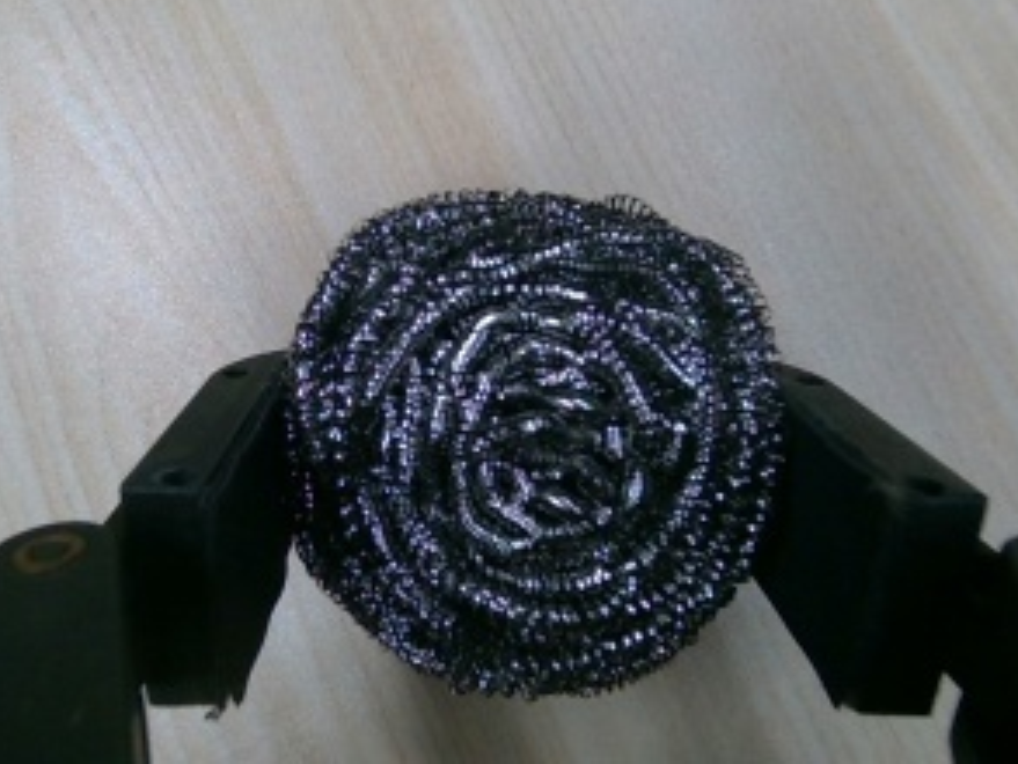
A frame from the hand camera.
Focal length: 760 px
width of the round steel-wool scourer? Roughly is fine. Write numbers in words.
Five centimetres
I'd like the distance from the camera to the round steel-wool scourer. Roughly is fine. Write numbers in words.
Seven centimetres
